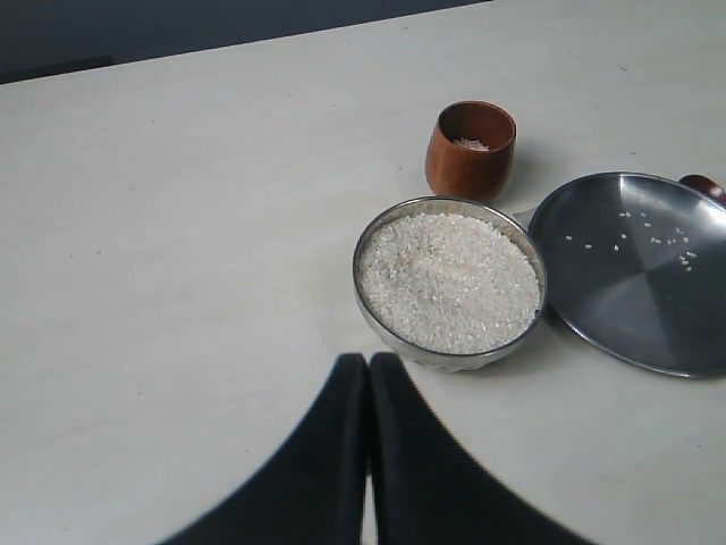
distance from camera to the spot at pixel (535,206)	524 millimeters
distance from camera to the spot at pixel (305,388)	410 millimeters
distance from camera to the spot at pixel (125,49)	832 millimeters
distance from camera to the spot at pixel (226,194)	523 millimeters
